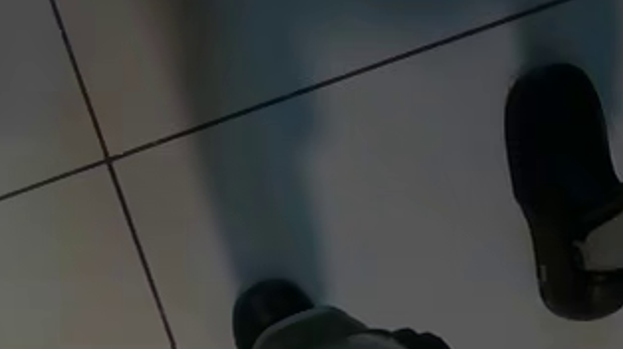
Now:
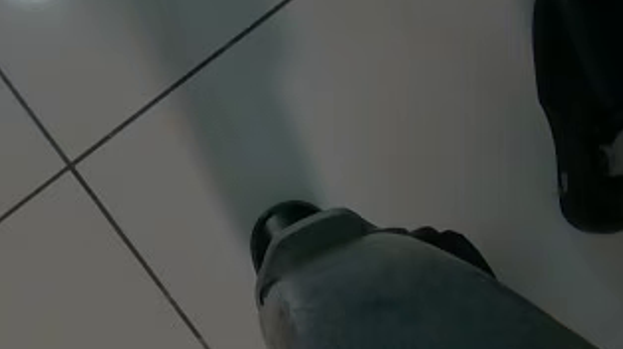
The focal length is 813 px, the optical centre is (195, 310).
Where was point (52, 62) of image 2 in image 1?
[118, 58]
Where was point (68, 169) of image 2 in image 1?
[105, 163]
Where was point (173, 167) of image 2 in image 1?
[202, 194]
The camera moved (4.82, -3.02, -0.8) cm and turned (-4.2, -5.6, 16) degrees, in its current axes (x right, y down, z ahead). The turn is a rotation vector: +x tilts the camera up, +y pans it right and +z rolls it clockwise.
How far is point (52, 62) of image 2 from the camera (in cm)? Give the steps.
In image 1: (118, 58)
Lens distortion: small
With the camera's turn undone = (118, 58) rotated by (4.2, 5.6, -16) degrees = (120, 15)
Parallax in x = 120 - 52 = 68 px
Pixels from centre = 120 - 195 = -75 px
Depth = (focal length * move right - pixels from centre * move ahead) / parallax = (813 * 4.82 - (-75) * (-0.8)) / 68 = (3918.66 - 60) / 68 = 3858.66 / 68 = 56.7 cm
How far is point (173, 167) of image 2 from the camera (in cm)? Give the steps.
In image 1: (202, 194)
Lens distortion: small
With the camera's turn undone = (202, 194) rotated by (4.2, 5.6, -16) degrees = (240, 124)
Parallax in x = 240 - 173 = 67 px
Pixels from centre = 240 - 195 = 45 px
Depth = (focal length * move right - pixels from centre * move ahead) / parallax = (813 * 4.82 - 45 * (-0.8)) / 67 = (3918.66 - (-36)) / 67 = 3954.66 / 67 = 59.0 cm
